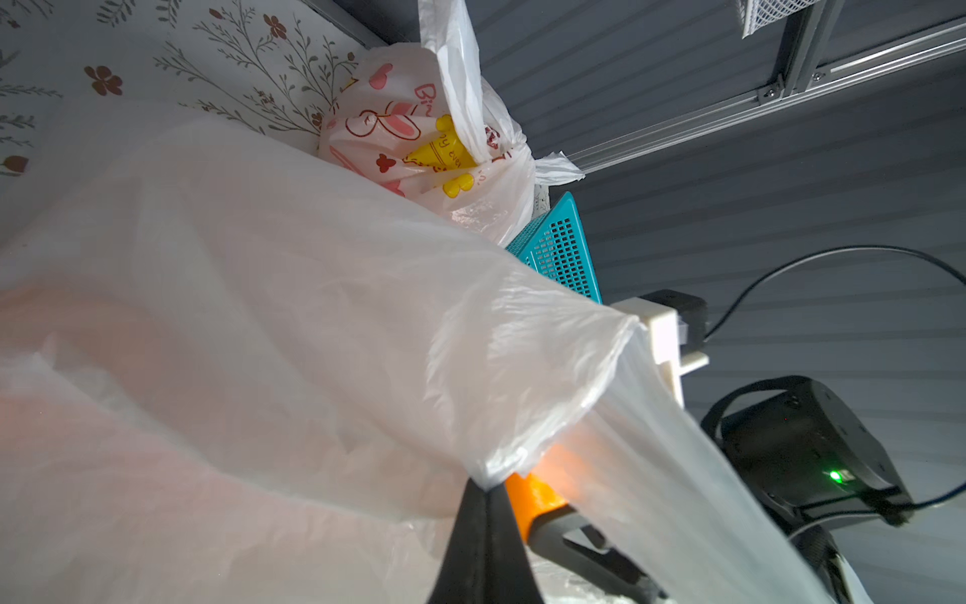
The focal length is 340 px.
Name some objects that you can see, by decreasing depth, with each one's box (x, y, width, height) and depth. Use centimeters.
1. teal plastic basket: [506, 192, 95, 111]; 64.7 cm
2. printed plastic bag: [319, 0, 264, 246]; 29.8 cm

